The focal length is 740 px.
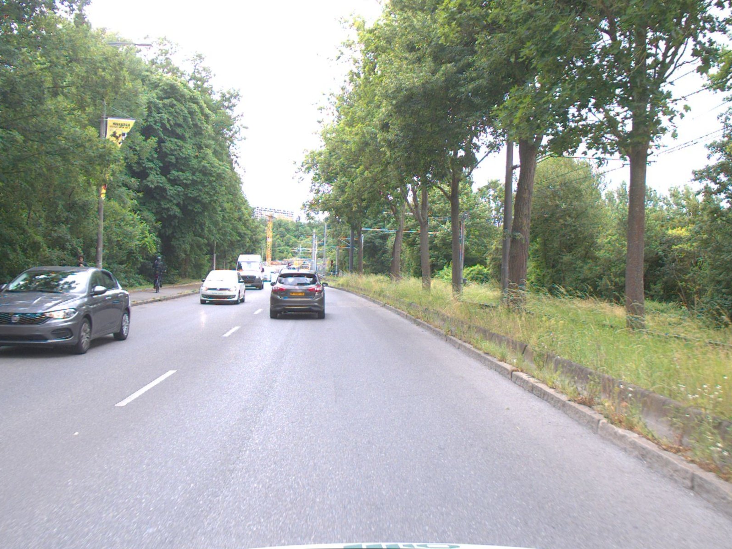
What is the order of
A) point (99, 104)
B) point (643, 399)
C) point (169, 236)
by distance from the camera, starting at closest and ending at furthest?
1. point (643, 399)
2. point (99, 104)
3. point (169, 236)

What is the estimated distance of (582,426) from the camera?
746 centimetres

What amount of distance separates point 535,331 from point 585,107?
154 inches

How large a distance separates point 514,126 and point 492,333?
382 cm

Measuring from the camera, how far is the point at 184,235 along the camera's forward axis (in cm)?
5045

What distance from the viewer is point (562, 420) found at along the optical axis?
7.76m

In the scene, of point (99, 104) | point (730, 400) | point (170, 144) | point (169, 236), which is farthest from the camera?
point (169, 236)

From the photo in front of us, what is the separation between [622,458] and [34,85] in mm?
18309

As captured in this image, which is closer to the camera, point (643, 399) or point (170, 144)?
point (643, 399)

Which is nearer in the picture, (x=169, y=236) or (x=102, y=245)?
(x=102, y=245)

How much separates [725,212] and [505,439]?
3047 cm

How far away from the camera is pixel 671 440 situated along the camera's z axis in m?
6.04

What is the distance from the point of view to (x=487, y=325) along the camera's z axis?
15751mm

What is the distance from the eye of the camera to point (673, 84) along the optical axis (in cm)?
1185

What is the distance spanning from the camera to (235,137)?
61.6 meters

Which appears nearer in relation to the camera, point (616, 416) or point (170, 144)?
point (616, 416)

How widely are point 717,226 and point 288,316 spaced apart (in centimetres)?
2256

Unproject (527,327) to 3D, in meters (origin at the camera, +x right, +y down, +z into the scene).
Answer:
(2.84, 0.88, 12.96)

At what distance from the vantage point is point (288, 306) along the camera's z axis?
74.1 ft

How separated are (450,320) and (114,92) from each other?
13.2m

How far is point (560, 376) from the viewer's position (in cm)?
914

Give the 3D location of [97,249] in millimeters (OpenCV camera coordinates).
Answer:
(-12255, -1112, 33668)

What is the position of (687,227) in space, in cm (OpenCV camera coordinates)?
(1660, -232, 3816)
